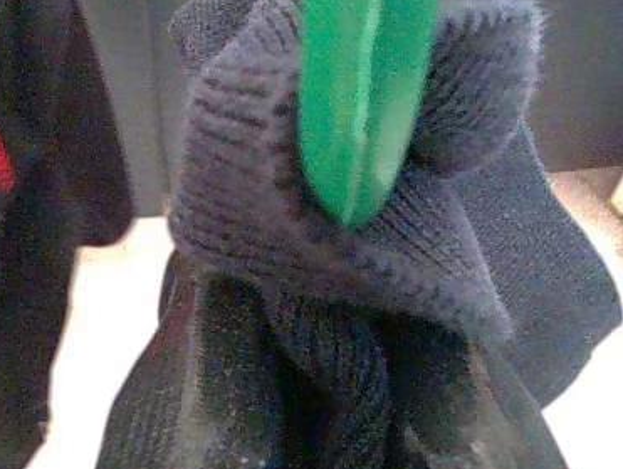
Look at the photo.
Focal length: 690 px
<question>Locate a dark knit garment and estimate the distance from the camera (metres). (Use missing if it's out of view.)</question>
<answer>column 366, row 298, 0.062 metres</answer>
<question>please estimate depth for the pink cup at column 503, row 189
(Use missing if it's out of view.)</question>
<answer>missing</answer>
